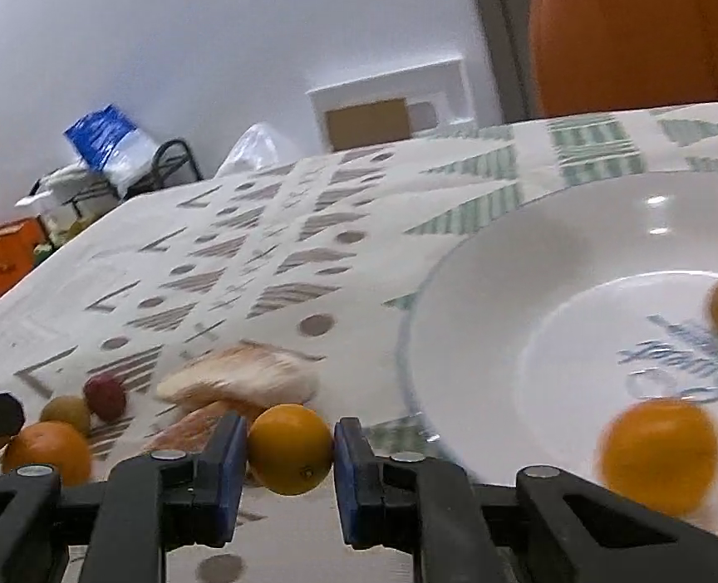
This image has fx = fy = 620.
The distance of the surface at (379,445) from the surface at (218,40) is about 177.7cm.
When the surface at (248,293) and the surface at (379,445) are compared by camera distance, the farther is the surface at (248,293).
In this image, the depth of the surface at (218,40) is roughly 174.8cm.
Measured from the camera, the farther of the surface at (700,241) and the surface at (78,76) is the surface at (78,76).
The surface at (258,514) is at a depth of 22.1cm.
